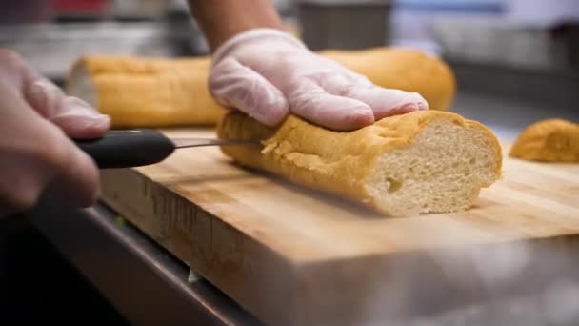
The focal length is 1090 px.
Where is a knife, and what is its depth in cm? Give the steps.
Pixel: (141, 148)
Opposite edges: (80, 148), (257, 142)
Span in pixels = √((257 - 80)² + (148 - 142)²) = 177 px
Physical span ≈ 12.9 cm
Depth = focal length · physical span / span in pixels = 1090 · 12.9 / 177 = 79.4 cm
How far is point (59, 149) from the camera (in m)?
0.66
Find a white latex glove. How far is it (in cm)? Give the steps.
Pixel: (299, 84)
Opposite edges: (213, 63), (427, 109)
Span in pixels = √((427 - 213)² + (109 - 63)²) = 219 px
Physical span ≈ 17.7 cm
Depth = focal length · physical span / span in pixels = 1090 · 17.7 / 219 = 88.1 cm
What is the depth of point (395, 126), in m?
0.79
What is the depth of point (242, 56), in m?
0.95
